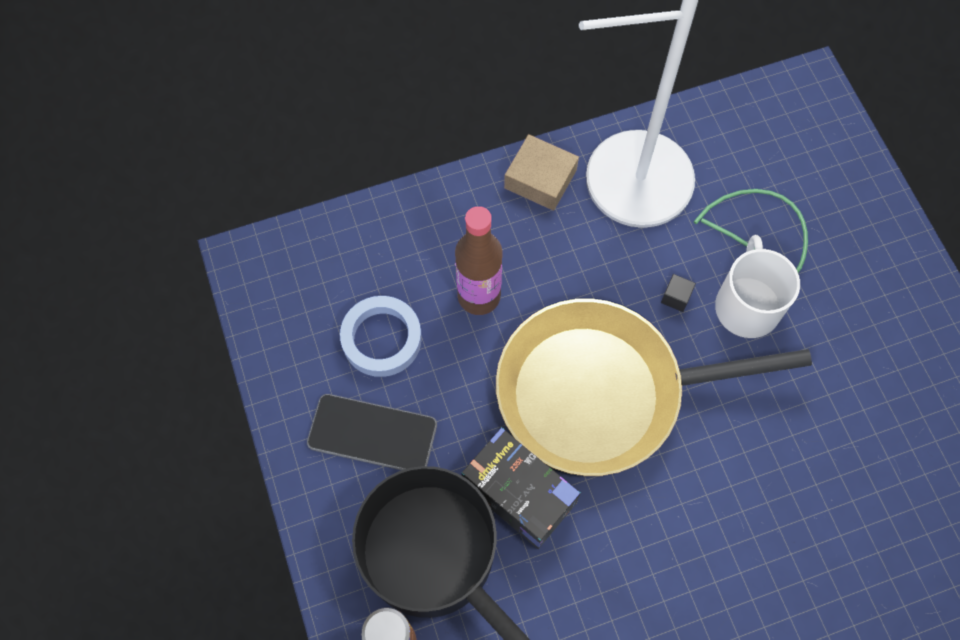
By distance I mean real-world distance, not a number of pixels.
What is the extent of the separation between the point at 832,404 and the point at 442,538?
0.545 meters

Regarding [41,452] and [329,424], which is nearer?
[329,424]

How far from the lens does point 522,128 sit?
2610mm

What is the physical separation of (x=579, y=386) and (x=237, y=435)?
3.843 feet

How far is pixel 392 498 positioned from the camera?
4.315 feet

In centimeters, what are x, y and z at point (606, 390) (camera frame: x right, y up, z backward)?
(16.9, -9.4, -137.2)

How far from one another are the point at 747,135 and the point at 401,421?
2.183 feet

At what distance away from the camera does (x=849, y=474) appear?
4.373 ft

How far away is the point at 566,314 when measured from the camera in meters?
1.386

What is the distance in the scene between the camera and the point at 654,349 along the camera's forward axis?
53.88 inches

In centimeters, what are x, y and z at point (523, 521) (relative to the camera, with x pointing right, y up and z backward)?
(5.3, -24.4, -124.5)

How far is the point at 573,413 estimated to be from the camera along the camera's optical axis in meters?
1.360

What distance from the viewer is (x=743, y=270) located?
1.405 m

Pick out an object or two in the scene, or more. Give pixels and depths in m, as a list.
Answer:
- mug (758, 289): 1.426 m
- box (541, 172): 1.455 m

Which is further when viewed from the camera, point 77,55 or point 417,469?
point 77,55

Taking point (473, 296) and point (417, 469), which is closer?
point (417, 469)

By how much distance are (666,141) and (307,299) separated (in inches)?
22.32

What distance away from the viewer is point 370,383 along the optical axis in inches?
54.37
